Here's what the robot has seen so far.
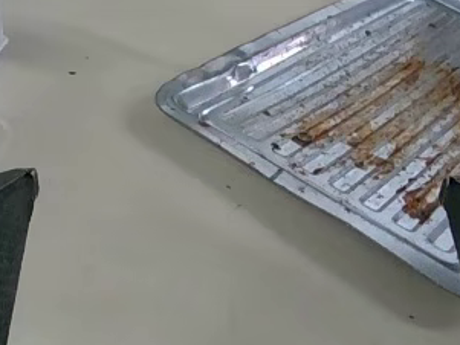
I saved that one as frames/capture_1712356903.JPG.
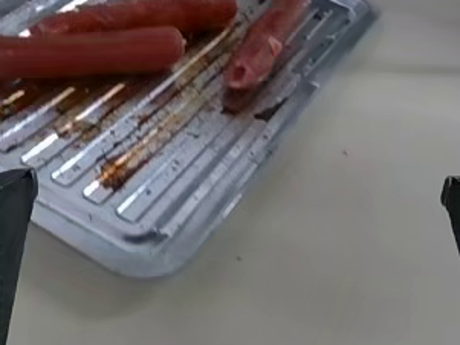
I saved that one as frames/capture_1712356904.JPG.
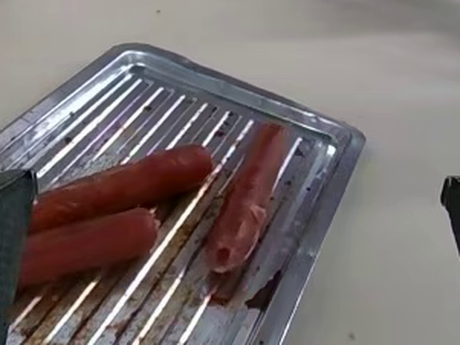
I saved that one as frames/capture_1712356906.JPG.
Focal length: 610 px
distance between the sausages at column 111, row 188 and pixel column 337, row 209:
9.6cm
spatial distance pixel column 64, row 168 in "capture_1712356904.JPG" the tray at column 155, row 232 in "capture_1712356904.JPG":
3.9cm
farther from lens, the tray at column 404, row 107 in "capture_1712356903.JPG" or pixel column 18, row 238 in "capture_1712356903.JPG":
the tray at column 404, row 107 in "capture_1712356903.JPG"
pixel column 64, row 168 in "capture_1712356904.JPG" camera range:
19.9cm
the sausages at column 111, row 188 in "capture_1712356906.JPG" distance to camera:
22.4cm
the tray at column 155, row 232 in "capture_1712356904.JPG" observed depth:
18.7cm
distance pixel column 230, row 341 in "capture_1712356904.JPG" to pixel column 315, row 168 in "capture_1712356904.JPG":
8.1cm
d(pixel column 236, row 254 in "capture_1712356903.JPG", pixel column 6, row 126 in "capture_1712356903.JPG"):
9.9cm
